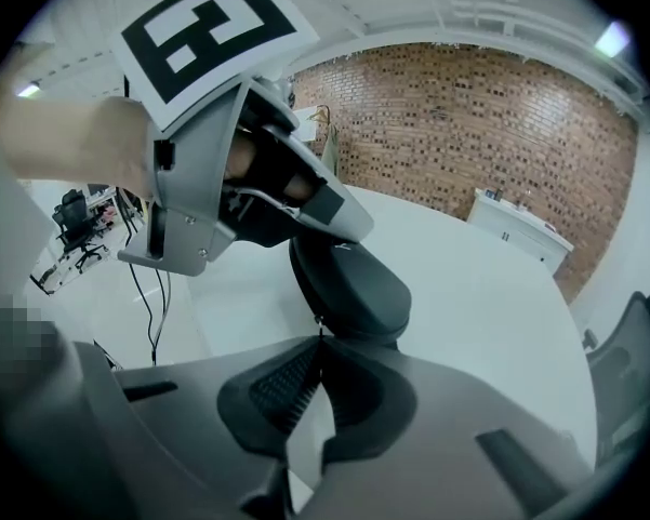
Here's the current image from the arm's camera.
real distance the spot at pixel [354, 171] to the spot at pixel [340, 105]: 0.99 m
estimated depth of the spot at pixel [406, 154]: 1.58 m
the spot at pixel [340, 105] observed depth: 1.76 m
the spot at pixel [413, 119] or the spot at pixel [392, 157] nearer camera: the spot at pixel [413, 119]
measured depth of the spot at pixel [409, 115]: 1.34 m
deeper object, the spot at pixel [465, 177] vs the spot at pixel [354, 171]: the spot at pixel [354, 171]
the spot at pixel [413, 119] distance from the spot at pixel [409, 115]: 0.07 m
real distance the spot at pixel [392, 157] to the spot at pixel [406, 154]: 0.18 m
